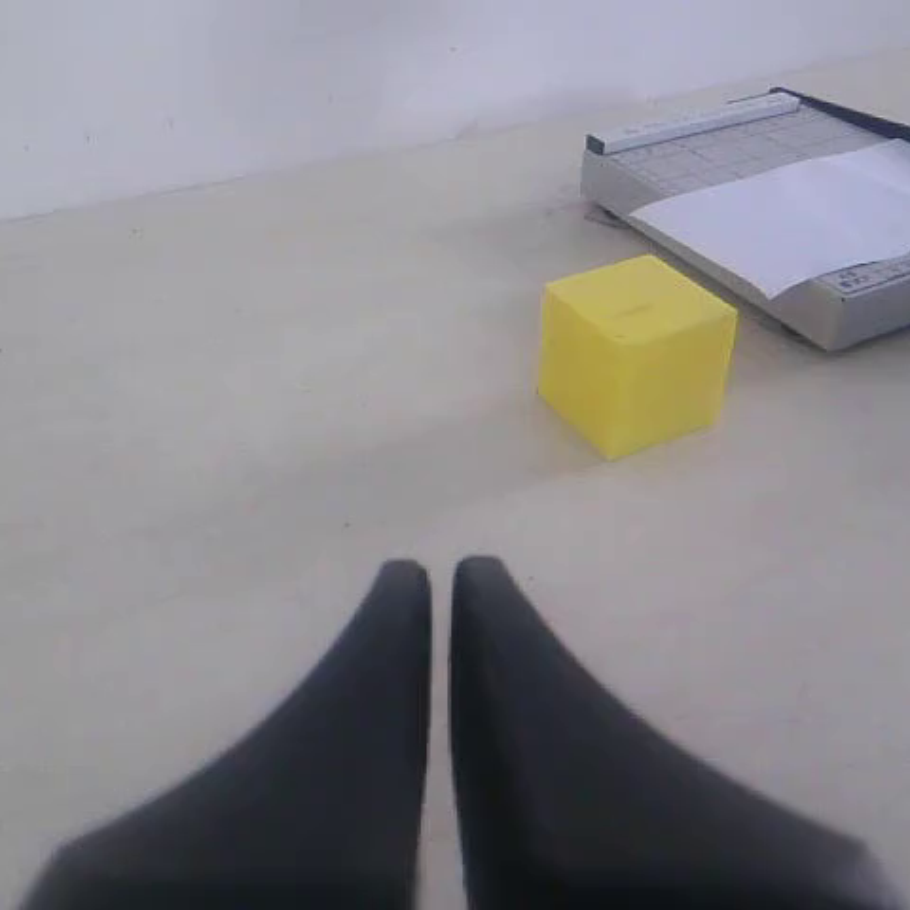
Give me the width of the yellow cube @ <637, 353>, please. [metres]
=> approx. 0.090 m
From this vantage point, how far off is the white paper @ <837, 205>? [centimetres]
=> approx. 51.6 cm
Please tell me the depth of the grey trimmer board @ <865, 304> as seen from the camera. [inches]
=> approx. 17.6 in
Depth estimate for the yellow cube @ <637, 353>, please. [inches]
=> approx. 14.6 in
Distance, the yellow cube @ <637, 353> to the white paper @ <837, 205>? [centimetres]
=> approx. 22.4 cm
